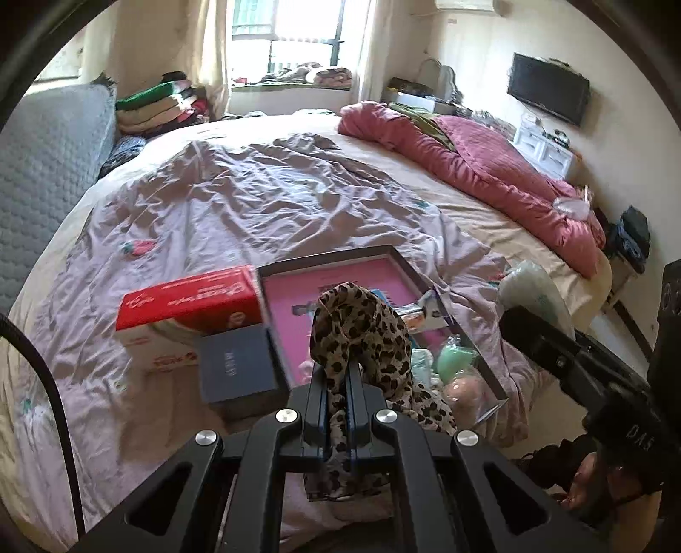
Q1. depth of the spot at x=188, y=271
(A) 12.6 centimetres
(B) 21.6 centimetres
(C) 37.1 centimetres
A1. C

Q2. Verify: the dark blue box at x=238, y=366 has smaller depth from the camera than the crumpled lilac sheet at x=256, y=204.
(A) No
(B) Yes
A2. B

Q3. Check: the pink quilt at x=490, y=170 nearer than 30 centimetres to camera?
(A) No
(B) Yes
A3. A

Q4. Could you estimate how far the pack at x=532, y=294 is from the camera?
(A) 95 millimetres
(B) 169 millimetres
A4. A

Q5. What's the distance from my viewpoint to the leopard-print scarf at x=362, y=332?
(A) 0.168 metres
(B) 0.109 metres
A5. B

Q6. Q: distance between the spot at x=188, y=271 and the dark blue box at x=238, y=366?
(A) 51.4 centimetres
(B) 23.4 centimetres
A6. B

